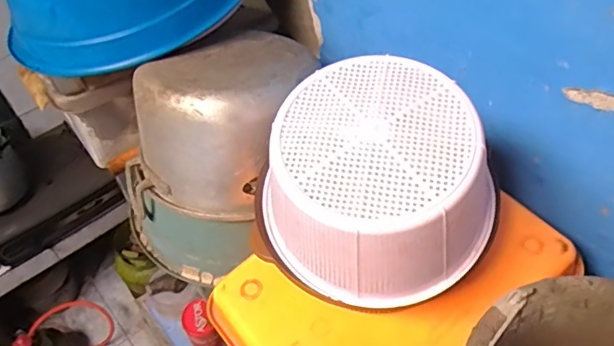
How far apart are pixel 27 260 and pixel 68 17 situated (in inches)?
64.33

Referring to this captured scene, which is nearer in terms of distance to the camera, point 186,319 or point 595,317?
point 595,317

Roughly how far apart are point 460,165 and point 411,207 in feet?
0.162

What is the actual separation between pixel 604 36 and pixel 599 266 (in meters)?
0.282

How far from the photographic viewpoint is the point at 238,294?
1.817 ft

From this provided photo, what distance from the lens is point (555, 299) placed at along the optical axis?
48.8cm

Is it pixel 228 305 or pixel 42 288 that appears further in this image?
pixel 42 288

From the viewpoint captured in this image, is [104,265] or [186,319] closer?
[186,319]

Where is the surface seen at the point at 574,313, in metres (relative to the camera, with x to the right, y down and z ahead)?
(0.258, 0.135, 0.500)

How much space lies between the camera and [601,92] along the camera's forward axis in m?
0.497

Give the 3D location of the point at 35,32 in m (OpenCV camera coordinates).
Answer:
(-0.318, -0.165, 0.607)

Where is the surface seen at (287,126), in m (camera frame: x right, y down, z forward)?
(-0.016, -0.037, 0.409)

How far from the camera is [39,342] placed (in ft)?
6.829

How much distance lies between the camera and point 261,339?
1.715 ft

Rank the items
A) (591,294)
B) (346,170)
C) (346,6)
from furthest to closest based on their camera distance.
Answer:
(346,6) → (591,294) → (346,170)

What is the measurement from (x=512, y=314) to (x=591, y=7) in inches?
11.17

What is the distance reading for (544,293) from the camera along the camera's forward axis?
0.482 m

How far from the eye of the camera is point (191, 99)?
21.24 inches

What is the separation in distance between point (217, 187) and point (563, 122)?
0.383 m

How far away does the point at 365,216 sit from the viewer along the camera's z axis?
36.6cm

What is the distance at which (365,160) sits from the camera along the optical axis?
38.7cm

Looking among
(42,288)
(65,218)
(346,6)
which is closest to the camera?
(346,6)

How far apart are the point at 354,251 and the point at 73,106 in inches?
18.43
